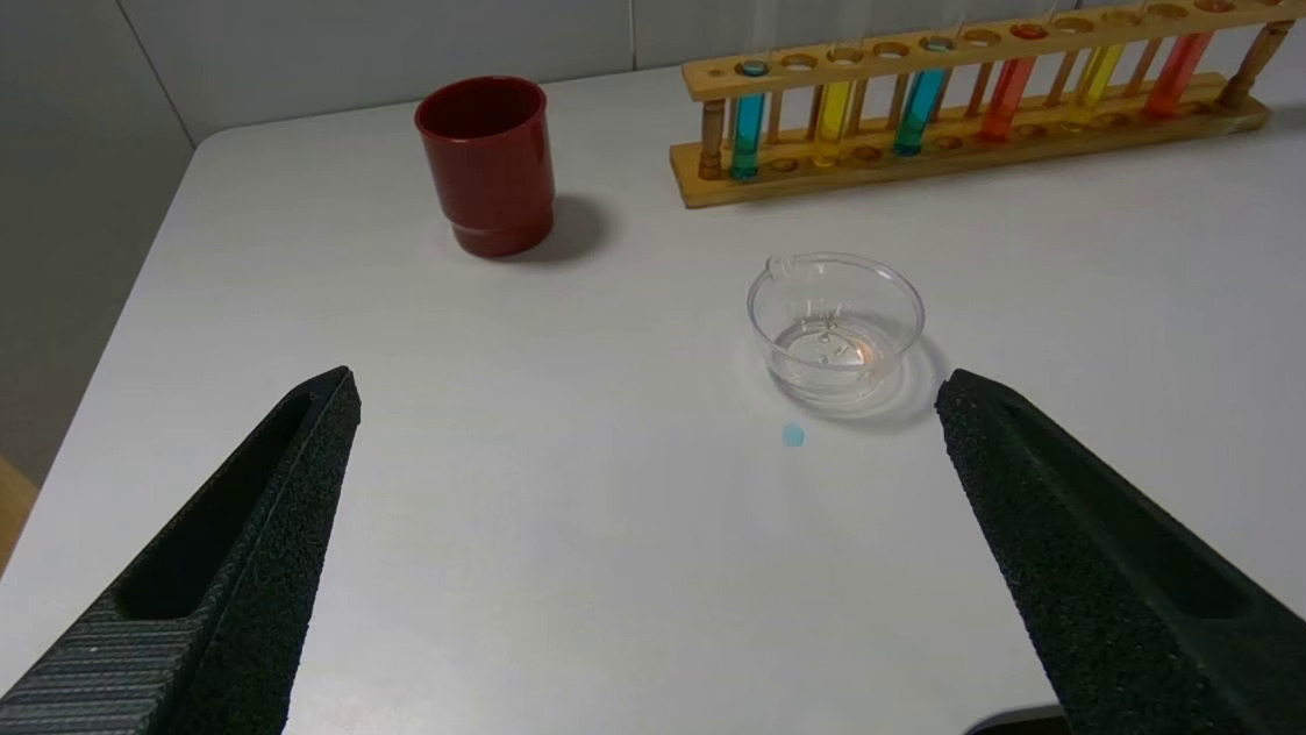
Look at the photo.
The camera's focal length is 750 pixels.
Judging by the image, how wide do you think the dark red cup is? 7.4 cm
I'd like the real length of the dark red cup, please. 11.4 cm
